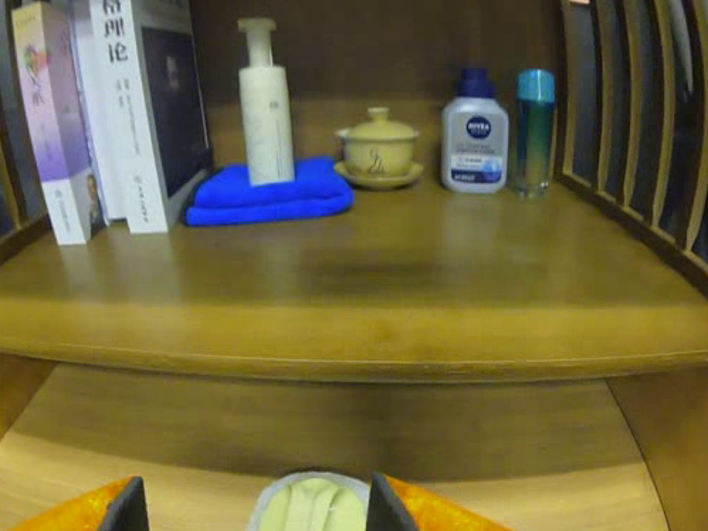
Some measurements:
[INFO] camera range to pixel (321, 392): 33.6 cm.
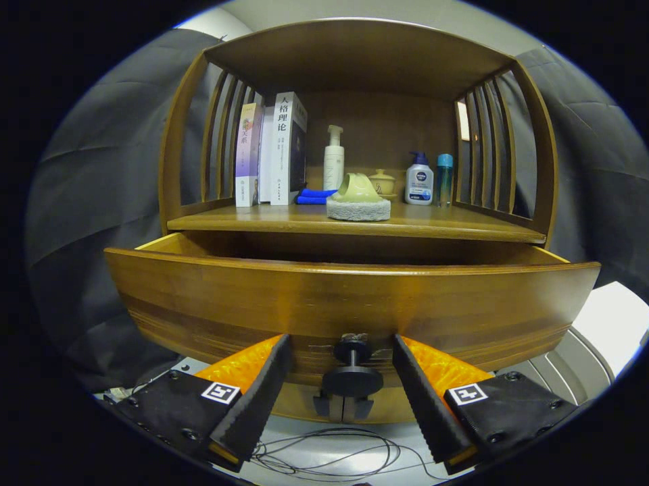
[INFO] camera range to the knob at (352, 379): 10.6 cm.
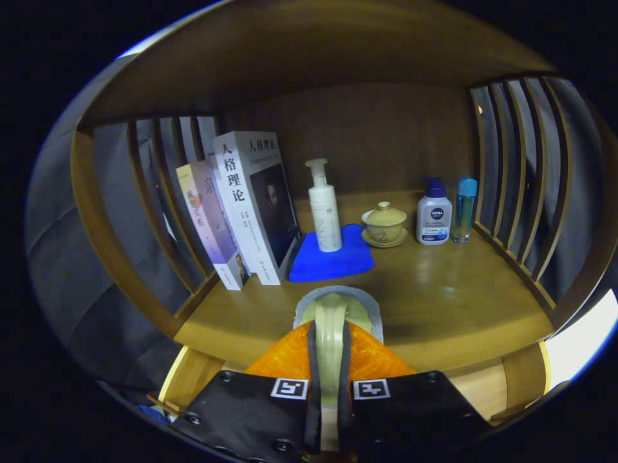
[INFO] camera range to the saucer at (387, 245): 34.6 cm.
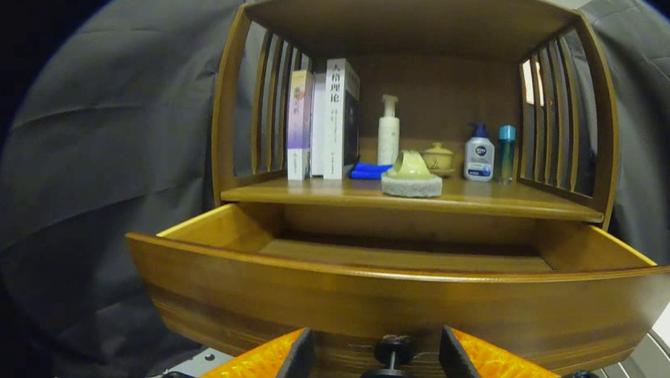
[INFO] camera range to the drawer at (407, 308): 12.7 cm.
